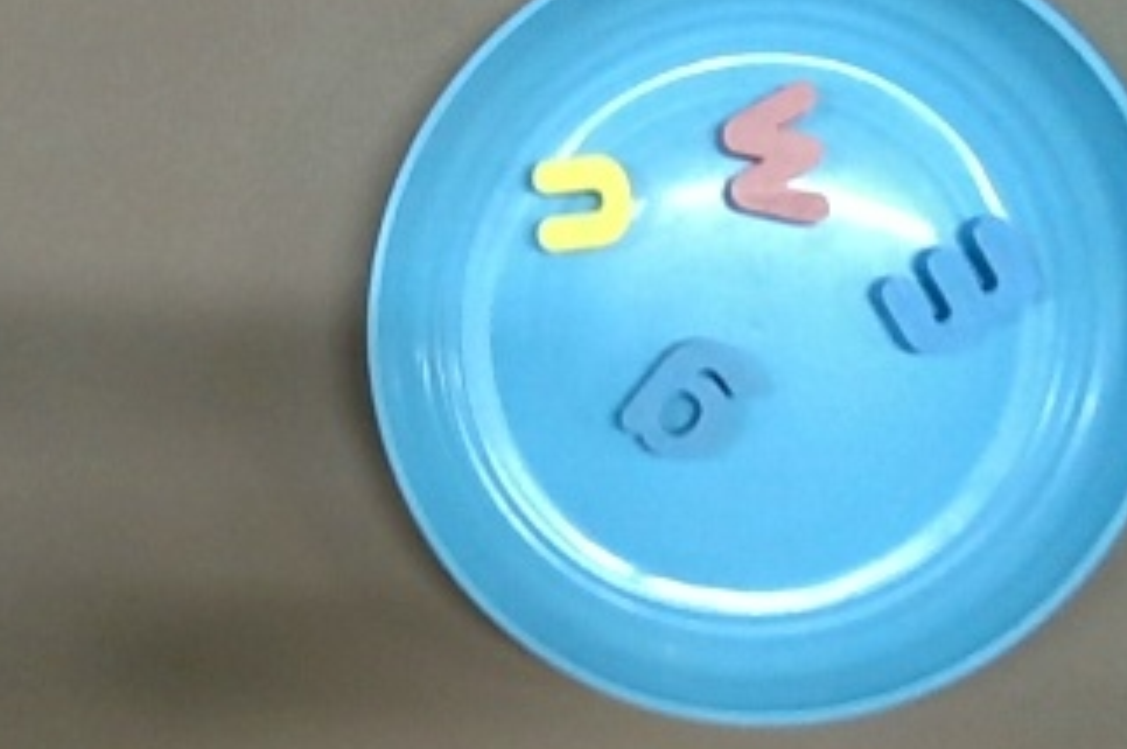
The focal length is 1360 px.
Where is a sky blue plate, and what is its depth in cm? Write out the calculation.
Location: (789, 579)
Opposite edges: (485, 611), (1069, 27)
Size in the image = sqrt((1069 - 485)^2 + (611 - 27)^2) = 826 px
Real size: about 19.7 cm
Depth = focal length * real size / size in the image = 1360 * 19.7 / 826 = 32.4 cm
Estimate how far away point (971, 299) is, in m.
0.341
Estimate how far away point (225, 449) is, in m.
0.366
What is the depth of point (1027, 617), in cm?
33.2
